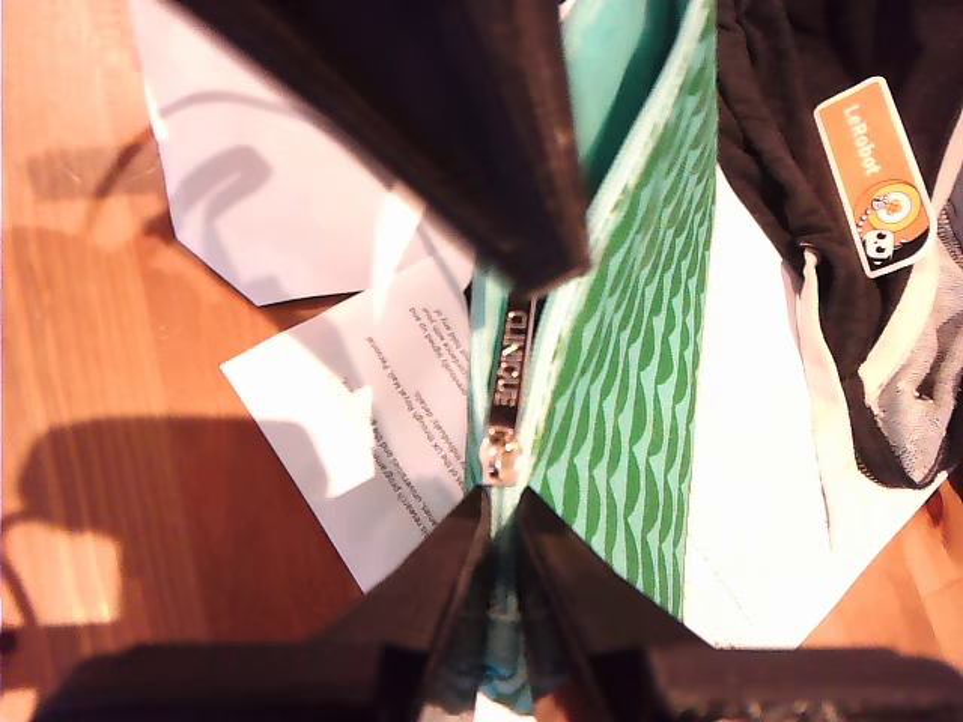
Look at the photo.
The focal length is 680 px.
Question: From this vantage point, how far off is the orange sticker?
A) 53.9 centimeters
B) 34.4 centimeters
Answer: B

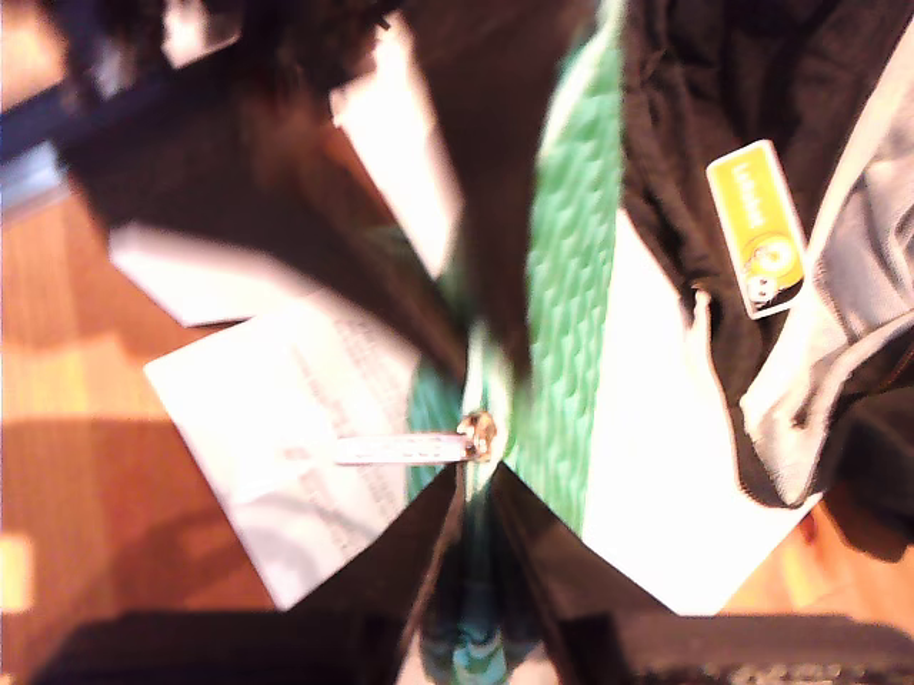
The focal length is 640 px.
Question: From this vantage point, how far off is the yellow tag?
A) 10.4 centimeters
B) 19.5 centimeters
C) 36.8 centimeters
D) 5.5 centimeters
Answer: C

